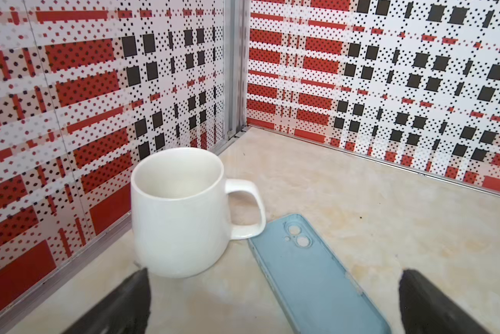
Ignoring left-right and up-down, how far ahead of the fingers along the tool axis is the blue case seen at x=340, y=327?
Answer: 0.070 m ahead.
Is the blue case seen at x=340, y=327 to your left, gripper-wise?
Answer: No
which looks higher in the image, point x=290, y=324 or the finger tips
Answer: In the image, the finger tips appear higher than point x=290, y=324.
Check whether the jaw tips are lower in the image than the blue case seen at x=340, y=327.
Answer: No.
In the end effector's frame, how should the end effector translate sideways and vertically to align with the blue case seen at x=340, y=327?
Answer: Move the gripper 0.057 m right and 0.148 m down.
